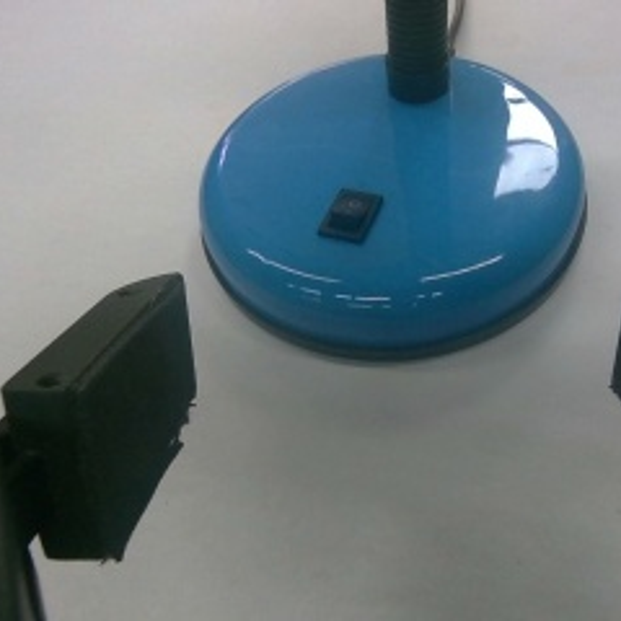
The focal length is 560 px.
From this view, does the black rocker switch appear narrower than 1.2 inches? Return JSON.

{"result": true}

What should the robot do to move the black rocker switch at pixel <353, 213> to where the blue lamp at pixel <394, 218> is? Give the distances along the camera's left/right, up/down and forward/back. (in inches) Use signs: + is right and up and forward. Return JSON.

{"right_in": 0.5, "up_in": 0.0, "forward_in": 0.1}

